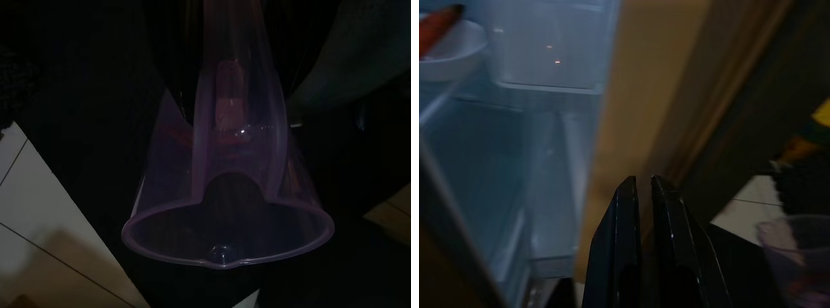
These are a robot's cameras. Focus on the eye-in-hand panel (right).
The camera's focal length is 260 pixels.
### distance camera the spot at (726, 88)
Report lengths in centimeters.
about 9.8 centimeters

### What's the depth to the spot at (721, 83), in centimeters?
about 9.8 centimeters

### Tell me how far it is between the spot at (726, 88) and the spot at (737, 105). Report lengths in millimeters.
about 8 millimeters

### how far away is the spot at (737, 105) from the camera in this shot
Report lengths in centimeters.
about 9.8 centimeters

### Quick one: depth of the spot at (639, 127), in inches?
about 4.5 inches

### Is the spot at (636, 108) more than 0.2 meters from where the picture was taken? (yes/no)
no

